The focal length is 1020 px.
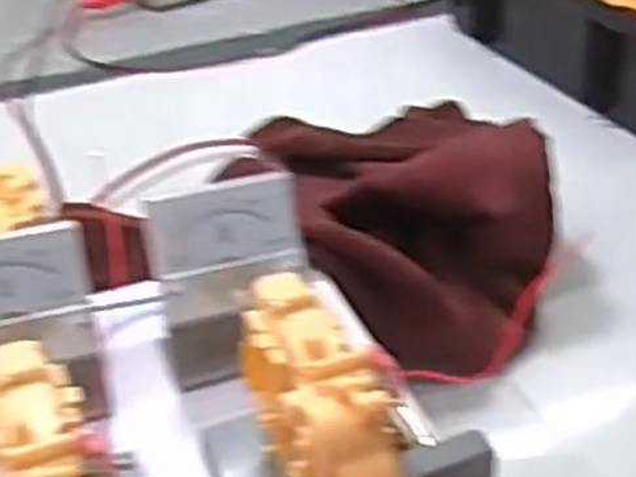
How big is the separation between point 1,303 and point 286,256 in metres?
0.12

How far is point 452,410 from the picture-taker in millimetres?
507

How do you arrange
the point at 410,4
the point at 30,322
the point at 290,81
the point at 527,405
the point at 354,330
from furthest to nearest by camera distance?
the point at 410,4, the point at 290,81, the point at 527,405, the point at 354,330, the point at 30,322

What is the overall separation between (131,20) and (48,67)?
10.9 cm

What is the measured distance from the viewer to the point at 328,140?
71.3cm

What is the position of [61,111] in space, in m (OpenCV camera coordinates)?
(-0.200, -0.099, 0.799)

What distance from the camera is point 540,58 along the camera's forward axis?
0.83 metres

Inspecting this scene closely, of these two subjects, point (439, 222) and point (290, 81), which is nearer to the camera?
point (439, 222)

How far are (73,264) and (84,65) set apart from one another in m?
0.49

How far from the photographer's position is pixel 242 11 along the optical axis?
964mm

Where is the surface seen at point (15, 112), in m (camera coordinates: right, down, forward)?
(-0.234, -0.097, 0.793)

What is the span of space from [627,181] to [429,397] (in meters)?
0.27

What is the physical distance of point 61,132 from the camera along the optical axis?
0.77m

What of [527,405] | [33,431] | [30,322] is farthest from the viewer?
[527,405]

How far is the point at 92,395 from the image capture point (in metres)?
0.41

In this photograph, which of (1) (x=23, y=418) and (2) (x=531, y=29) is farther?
(2) (x=531, y=29)

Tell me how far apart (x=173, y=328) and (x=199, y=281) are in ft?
0.08

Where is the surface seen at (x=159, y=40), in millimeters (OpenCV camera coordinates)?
(-140, -176, 908)

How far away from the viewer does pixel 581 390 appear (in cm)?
52.9

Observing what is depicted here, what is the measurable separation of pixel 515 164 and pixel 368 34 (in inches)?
14.95

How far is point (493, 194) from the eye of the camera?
1.787 ft

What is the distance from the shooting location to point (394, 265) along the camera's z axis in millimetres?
510
